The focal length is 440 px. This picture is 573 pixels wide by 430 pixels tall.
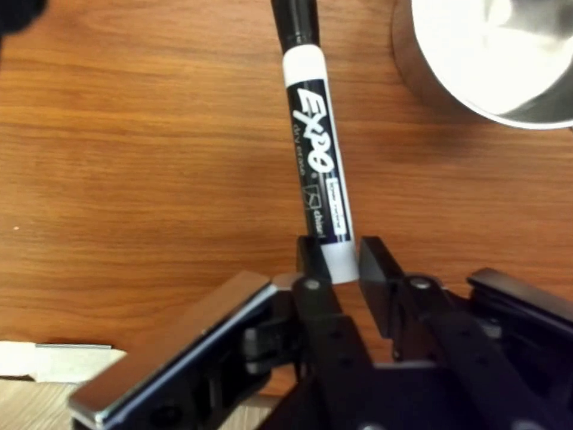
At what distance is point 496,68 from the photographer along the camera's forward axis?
0.23m

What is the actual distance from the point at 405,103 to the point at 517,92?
0.05 metres

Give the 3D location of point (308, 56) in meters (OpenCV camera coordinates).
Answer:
(0.008, -0.062, 0.171)

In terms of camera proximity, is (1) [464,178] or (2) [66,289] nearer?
(1) [464,178]

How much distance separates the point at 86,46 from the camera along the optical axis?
245mm

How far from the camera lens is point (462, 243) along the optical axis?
0.25m

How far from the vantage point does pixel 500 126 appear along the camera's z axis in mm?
234

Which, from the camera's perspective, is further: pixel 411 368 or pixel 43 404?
pixel 43 404

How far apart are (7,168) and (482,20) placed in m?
0.28

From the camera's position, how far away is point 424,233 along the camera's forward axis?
0.819ft

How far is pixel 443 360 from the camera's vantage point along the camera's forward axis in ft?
0.30

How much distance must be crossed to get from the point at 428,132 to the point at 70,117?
204 mm

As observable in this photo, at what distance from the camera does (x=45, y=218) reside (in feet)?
0.88

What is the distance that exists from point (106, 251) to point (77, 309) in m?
0.04

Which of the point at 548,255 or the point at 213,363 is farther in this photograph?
the point at 548,255

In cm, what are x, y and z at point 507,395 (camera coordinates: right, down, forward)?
(3.8, 3.1, 7.7)

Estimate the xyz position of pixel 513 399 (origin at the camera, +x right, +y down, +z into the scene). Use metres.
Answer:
(0.039, 0.031, 0.076)

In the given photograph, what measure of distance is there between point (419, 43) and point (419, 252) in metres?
0.12

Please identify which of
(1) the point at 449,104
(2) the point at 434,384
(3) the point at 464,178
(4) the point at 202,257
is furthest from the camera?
(4) the point at 202,257

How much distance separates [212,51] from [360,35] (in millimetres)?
80

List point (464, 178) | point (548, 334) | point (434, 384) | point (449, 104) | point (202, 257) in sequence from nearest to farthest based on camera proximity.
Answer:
point (434, 384), point (548, 334), point (449, 104), point (464, 178), point (202, 257)

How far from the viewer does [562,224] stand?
0.794 feet

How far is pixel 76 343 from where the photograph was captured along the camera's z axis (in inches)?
11.08
